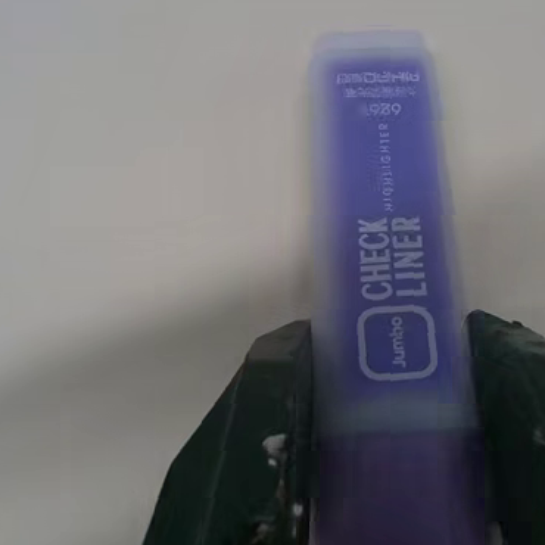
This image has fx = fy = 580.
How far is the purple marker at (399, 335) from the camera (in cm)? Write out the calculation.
True size ≈ 2.2 cm
Edge pixels: (314, 337), (459, 335)
Size in the image = √((459 − 314)² + (337 − 335)²) = 145 px
Depth = focal length × true size ÷ size in the image = 580 × 2.2 ÷ 145 = 8.8 cm
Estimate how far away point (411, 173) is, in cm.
10.0
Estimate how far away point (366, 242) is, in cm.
9.4
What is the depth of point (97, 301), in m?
0.109
